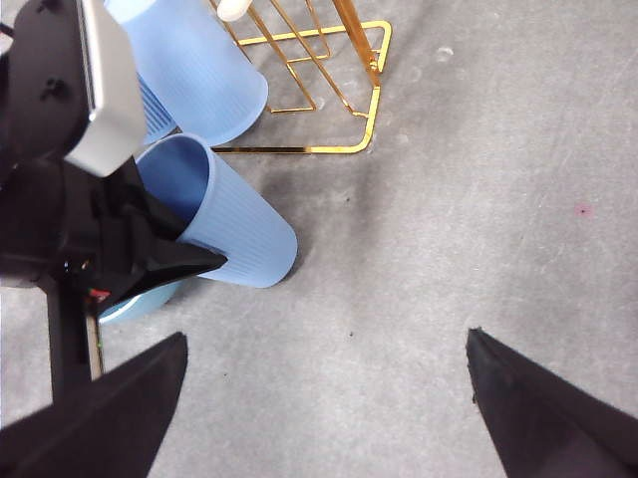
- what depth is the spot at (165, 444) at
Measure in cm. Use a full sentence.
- In camera coordinates, the spot at (165, 444) has a depth of 33.2 centimetres.
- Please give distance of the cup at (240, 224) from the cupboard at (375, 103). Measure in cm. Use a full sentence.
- The vector from the cup at (240, 224) to the cupboard at (375, 103) has a length of 17.3 centimetres.
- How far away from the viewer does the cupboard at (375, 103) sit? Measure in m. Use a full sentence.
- From where the picture was taken, the cupboard at (375, 103) is about 0.364 metres away.
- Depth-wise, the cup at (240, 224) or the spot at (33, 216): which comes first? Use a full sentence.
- In this photo, of the cup at (240, 224) and the spot at (33, 216), the one closer to the camera is the spot at (33, 216).
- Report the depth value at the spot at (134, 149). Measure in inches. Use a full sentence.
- The spot at (134, 149) appears at a camera distance of 6.2 inches.
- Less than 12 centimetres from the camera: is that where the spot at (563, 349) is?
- no
